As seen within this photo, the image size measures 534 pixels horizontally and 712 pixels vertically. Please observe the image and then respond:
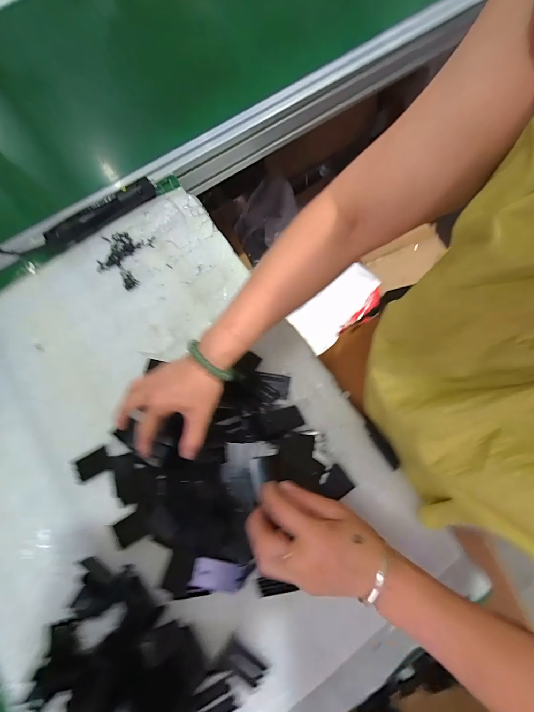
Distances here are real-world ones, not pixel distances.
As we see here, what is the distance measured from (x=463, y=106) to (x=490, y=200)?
0.205ft

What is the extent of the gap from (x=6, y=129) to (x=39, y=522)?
1041 millimetres

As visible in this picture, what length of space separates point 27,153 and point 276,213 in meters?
0.795

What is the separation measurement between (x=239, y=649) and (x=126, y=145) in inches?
53.89

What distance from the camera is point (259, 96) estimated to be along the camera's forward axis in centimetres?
152.7

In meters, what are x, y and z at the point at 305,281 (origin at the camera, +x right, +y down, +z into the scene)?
(0.039, -0.075, 0.327)

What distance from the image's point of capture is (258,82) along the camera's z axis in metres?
1.452

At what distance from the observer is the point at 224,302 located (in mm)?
518

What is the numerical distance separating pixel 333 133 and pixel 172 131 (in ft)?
2.069

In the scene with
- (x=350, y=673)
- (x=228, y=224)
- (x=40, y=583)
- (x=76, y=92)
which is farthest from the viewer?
(x=228, y=224)

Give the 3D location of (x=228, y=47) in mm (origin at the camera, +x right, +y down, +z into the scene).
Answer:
(-150, -1190, 1250)

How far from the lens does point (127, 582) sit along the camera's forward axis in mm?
413

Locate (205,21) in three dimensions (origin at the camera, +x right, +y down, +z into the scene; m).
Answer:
(-0.214, -1.156, 1.120)

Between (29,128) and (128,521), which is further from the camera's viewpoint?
(29,128)

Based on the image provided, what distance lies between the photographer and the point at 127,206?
1.817 feet

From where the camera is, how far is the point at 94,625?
402 millimetres

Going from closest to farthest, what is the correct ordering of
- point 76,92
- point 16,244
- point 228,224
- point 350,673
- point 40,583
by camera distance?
point 350,673 → point 40,583 → point 16,244 → point 76,92 → point 228,224

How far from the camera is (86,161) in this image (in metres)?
1.059

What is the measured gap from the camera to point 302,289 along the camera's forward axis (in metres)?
0.332

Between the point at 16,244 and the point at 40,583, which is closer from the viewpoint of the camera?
the point at 40,583

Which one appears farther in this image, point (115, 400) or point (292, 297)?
point (115, 400)

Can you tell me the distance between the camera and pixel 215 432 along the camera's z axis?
1.349 feet

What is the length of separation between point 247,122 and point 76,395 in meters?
0.576
